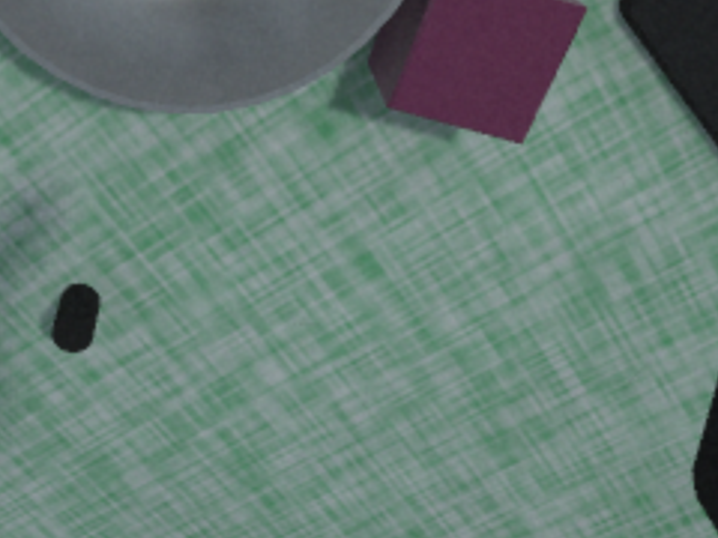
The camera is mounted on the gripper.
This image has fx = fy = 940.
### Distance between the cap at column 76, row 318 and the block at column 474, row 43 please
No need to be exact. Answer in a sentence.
I get 19 centimetres.

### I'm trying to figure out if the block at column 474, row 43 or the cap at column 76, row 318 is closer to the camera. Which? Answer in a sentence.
Pretty sure it's the block.

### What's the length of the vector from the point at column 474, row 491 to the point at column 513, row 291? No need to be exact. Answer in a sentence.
That's roughly 12 centimetres.

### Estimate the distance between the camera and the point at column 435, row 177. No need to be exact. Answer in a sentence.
It's 40 centimetres away.

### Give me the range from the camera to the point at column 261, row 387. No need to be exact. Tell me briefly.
45 centimetres, roughly.

